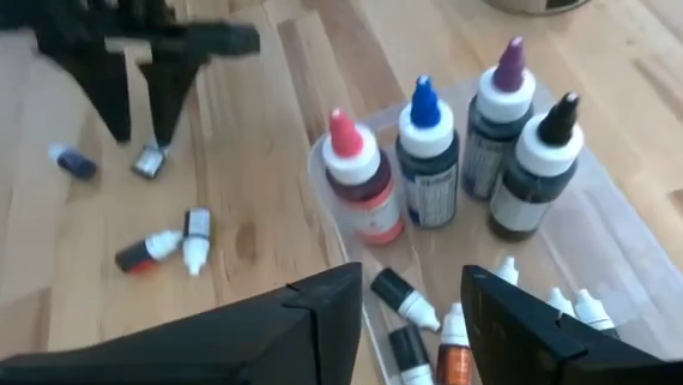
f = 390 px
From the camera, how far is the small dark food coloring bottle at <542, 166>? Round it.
0.18 meters
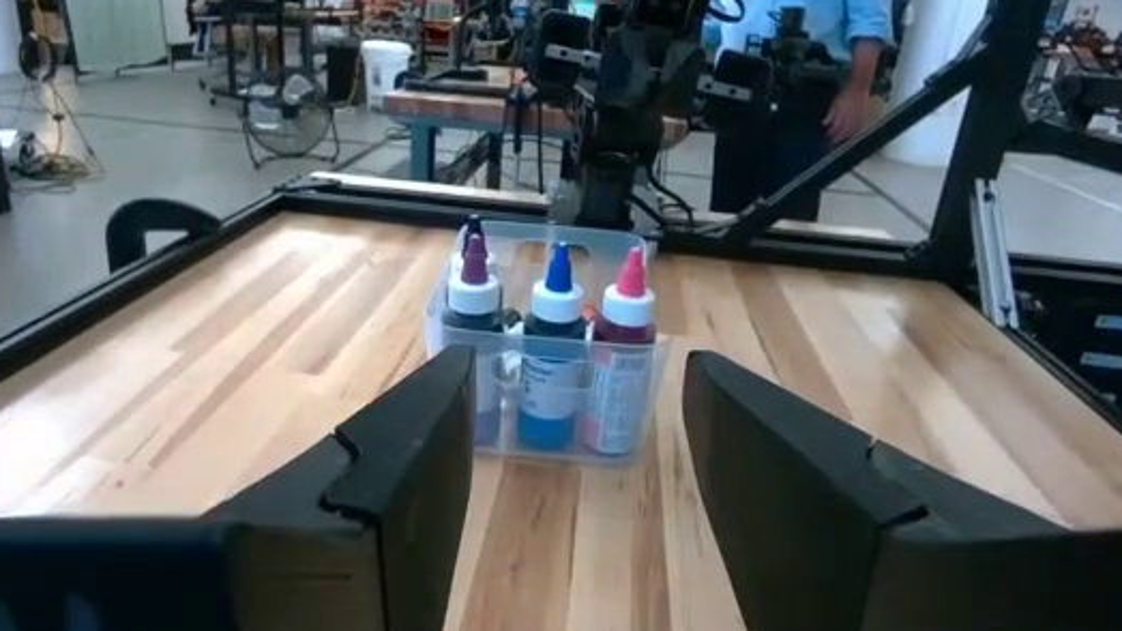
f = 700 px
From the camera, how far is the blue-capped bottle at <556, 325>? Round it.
0.36 meters
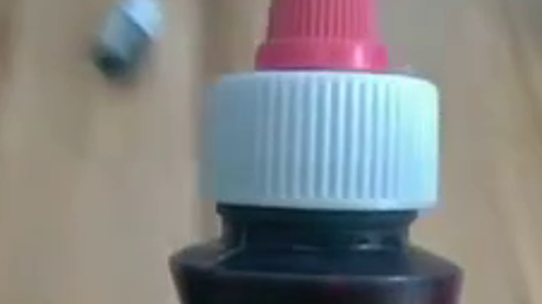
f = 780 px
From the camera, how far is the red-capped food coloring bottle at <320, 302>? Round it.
0.08 meters
